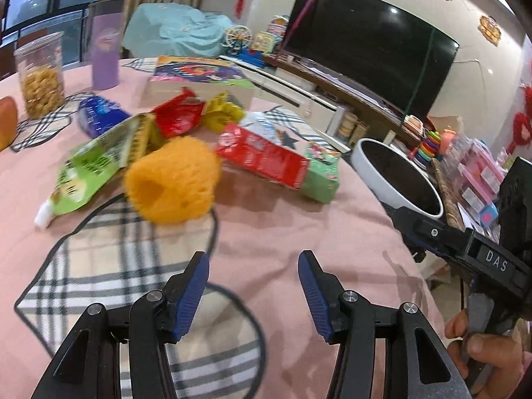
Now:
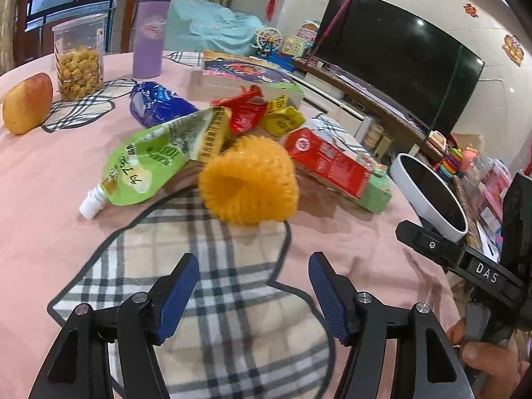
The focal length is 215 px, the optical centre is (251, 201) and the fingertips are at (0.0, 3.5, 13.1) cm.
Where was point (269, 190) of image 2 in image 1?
[178, 190]
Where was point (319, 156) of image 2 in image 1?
[246, 149]
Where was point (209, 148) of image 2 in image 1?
[134, 154]
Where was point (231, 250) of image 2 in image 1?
[157, 249]
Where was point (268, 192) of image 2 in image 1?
[178, 192]
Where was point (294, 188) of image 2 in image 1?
[205, 184]
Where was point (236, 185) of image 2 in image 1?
[153, 188]
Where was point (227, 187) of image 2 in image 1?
[146, 190]
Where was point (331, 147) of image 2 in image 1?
[259, 139]
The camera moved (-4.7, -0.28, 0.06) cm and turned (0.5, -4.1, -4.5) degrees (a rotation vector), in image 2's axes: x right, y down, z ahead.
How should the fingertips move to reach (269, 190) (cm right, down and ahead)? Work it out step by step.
In image 1: (178, 190)
Lens distortion: small
Corrected for the turn = (178, 190) rotated by (-0.5, 4.1, 4.5) degrees = (196, 187)
Shift in x = 196 − 269 = -73 px
Pixels from centre = 196 − 251 = -55 px
Depth = (focal length × move right − pixels from centre × move ahead) ÷ shift = (215 × (-4.7) − (-55) × 0.06) ÷ (-73) = (-1010.5 − (-3.3)) ÷ (-73) = -1007.2 ÷ (-73) = 13.8 cm
Right of the camera = (x − centre x) × depth ÷ focal length = (269 − 251) × 13.8 ÷ 215 = 1.2 cm
Down from the camera = (y − centre y) × depth ÷ focal length = (190 − 201) × 13.8 ÷ 215 = -0.7 cm
Offset = (right, down, depth) − fingertips = (1.2, -0.7, 13.8) − (0.0, 3.5, 13.1) = (1.2, -4.2, 0.7) cm
Between the fingers? no
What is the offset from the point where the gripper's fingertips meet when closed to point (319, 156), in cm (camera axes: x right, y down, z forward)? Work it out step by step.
In image 1: (246, 149)
Lens distortion: small
Corrected for the turn = (246, 149) rotated by (-0.5, 4.1, 4.5) degrees = (265, 151)
Shift in x = 265 − 319 = -54 px
Pixels from centre = 265 − 251 = 14 px
Depth = (focal length × move right − pixels from centre × move ahead) ÷ shift = (215 × (-4.7) − 14 × 0.06) ÷ (-54) = (-1010.5 − 0.84) ÷ (-54) = -1011.34 ÷ (-54) = 18.7 cm
Right of the camera ≈ 6.2 cm
Down from the camera ≈ -4.1 cm
Offset = (right, down, depth) − fingertips = (6.2, -4.1, 18.7) − (0.0, 3.5, 13.1) = (6.2, -7.6, 5.6) cm
Between the fingers? no
